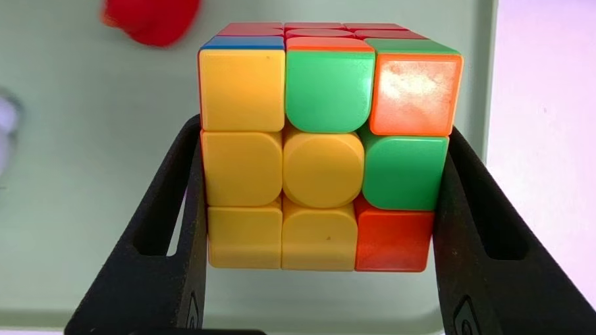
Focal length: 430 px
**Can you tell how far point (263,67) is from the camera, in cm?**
Roughly 9.7 cm.

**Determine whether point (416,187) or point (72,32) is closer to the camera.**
Point (416,187).

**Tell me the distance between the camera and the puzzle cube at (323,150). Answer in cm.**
Roughly 10.7 cm.

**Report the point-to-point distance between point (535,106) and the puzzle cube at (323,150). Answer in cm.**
Roughly 20.7 cm.

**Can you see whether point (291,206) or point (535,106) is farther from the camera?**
Point (535,106).

